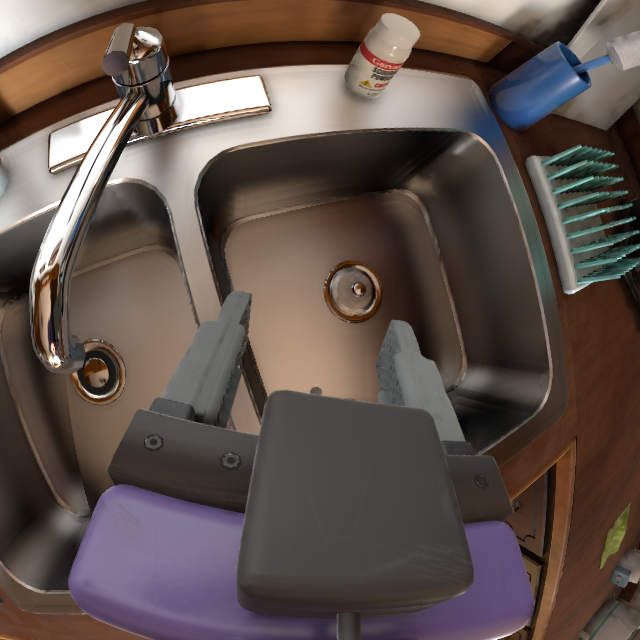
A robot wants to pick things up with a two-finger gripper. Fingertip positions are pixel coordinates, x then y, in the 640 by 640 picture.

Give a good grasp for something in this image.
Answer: [[356, 31], [415, 65]]

